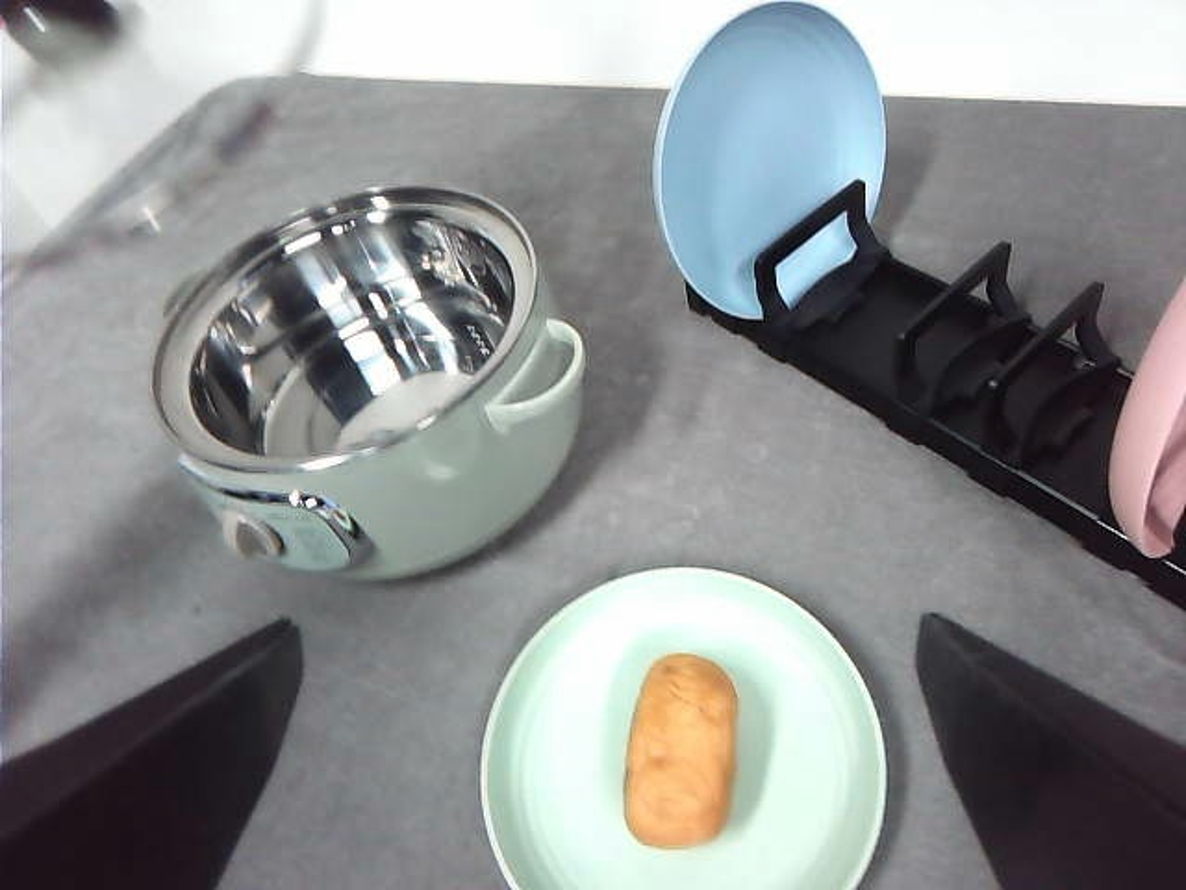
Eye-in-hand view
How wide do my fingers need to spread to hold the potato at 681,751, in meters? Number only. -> 0.050
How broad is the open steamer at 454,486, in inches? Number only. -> 8.7
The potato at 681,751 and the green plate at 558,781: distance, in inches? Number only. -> 3.3
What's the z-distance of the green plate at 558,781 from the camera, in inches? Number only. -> 17.2
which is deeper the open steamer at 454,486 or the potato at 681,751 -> open steamer
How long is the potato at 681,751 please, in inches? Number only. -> 3.5
